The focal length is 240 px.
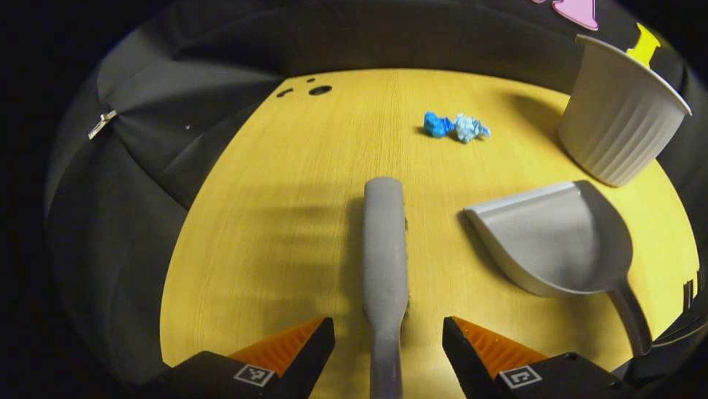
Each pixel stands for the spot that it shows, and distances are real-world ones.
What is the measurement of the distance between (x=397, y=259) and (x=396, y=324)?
0.054 m

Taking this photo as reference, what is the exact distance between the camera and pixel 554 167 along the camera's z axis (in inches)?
10.25

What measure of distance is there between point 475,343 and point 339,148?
308 mm

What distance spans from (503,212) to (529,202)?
0.043 meters

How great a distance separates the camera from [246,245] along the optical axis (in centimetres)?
25.0

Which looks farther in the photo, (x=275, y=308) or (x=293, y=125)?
(x=293, y=125)

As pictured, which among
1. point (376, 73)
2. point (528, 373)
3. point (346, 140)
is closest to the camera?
point (528, 373)

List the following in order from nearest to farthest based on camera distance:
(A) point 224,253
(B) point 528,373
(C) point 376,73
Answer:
(B) point 528,373
(A) point 224,253
(C) point 376,73

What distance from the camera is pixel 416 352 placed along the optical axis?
15.6cm

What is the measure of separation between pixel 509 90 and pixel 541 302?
1.756 feet

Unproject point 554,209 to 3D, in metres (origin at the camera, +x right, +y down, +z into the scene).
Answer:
(0.251, 0.009, 0.214)

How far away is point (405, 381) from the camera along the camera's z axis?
138mm

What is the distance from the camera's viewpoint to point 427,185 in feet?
0.887

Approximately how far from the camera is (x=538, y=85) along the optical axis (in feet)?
1.424

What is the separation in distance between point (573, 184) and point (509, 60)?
1.428 feet

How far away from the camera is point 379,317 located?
0.137m

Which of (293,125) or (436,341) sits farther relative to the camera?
(293,125)

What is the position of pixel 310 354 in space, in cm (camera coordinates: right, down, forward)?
(-2.7, 9.1, 9.6)

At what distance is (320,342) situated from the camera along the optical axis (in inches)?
4.51

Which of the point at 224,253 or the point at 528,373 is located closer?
the point at 528,373

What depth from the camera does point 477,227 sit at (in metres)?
0.213

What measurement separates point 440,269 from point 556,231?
16.0 centimetres

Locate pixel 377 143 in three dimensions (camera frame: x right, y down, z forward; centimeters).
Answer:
(3.2, -9.2, 32.8)
